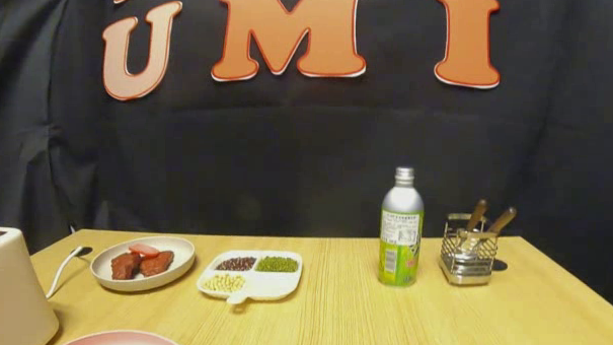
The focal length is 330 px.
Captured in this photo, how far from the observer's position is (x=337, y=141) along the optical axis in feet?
2.571

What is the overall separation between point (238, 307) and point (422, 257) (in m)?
0.382

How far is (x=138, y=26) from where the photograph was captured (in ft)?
2.708

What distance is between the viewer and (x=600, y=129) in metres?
0.596

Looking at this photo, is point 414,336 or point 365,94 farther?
point 365,94

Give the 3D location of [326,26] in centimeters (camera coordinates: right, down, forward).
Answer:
(3.4, -40.2, 72.5)

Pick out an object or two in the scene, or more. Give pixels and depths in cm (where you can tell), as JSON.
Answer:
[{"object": "wire utensil holder", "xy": [471, 251]}, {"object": "green-labelled bottle", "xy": [402, 240], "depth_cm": 47.7}]

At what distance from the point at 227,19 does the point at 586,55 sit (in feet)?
3.036

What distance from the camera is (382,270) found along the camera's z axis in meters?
0.510

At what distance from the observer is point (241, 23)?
30.00 inches

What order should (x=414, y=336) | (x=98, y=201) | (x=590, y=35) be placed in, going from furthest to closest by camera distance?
(x=98, y=201) > (x=590, y=35) > (x=414, y=336)

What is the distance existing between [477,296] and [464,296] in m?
0.023

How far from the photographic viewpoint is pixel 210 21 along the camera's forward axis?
30.61 inches

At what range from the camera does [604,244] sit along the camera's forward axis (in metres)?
0.604

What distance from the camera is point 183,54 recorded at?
0.808 m

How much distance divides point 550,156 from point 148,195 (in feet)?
3.662

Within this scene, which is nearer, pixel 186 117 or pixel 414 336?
pixel 414 336

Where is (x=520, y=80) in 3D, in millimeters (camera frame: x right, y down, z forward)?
(502, -284, 665)
